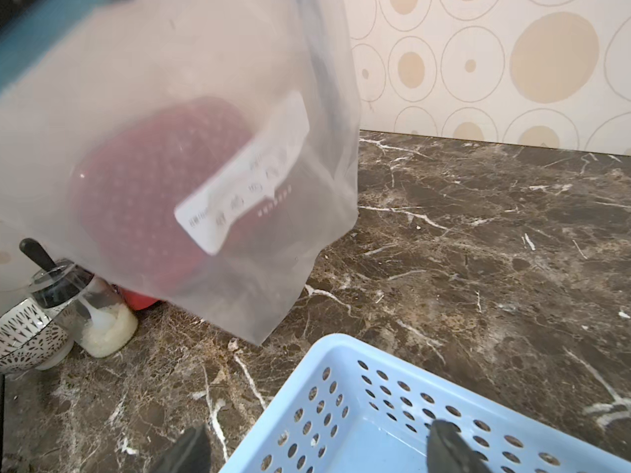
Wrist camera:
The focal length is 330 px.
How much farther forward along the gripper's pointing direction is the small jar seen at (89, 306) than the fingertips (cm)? 25.1
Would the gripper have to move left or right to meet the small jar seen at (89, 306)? left
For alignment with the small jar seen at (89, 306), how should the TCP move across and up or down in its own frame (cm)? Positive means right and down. [-26.5, 13.6]
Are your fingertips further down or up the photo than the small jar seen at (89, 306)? down
